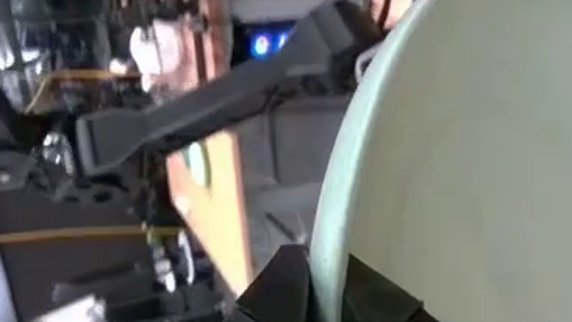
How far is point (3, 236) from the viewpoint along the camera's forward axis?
13.438ft

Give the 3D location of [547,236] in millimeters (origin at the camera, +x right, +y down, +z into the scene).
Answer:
(84, 24, 164)

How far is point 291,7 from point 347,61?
170.7 cm

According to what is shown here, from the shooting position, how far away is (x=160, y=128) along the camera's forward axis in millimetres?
470

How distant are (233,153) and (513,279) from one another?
1748 mm

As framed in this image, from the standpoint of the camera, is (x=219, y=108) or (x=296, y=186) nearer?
(x=219, y=108)

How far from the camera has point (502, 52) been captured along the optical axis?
14.6 centimetres

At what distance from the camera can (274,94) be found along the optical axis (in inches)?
18.52

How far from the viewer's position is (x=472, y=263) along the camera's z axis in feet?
0.481

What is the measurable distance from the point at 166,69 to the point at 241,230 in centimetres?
75.1

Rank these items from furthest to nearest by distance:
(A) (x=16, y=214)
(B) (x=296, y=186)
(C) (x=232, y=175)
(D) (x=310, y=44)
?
(A) (x=16, y=214), (B) (x=296, y=186), (C) (x=232, y=175), (D) (x=310, y=44)

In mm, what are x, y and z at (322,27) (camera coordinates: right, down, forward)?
(32, -119, 460)

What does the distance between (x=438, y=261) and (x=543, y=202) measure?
49mm

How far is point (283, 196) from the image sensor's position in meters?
2.289

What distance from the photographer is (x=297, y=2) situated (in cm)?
209.2

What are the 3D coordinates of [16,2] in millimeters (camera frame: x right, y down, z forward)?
(-1844, -1085, 3406)

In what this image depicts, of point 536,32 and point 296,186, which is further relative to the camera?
point 296,186

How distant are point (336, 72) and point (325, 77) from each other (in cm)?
1.0

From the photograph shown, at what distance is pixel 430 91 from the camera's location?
131mm

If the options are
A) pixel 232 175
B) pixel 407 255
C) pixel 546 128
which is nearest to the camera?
pixel 407 255

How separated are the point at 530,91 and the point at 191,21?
177.2 cm

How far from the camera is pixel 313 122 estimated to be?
8.984ft

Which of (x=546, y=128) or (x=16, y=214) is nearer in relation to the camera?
(x=546, y=128)
